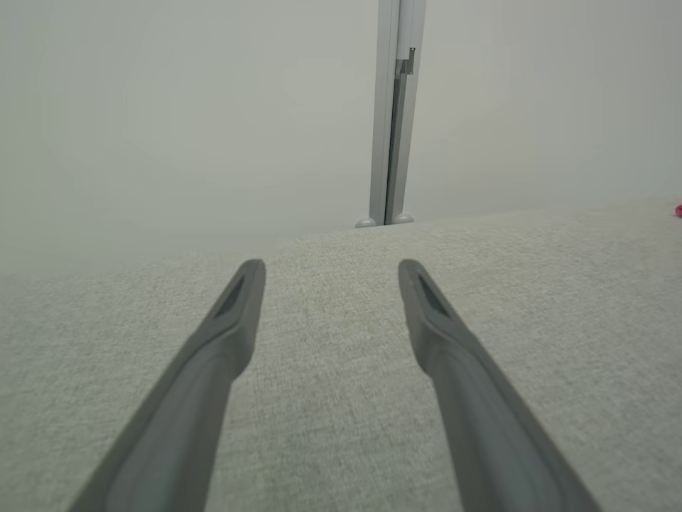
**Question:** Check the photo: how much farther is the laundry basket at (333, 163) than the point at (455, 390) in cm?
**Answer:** no laundry basket in this image

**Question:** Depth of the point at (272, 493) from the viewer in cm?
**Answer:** 10.8 centimeters

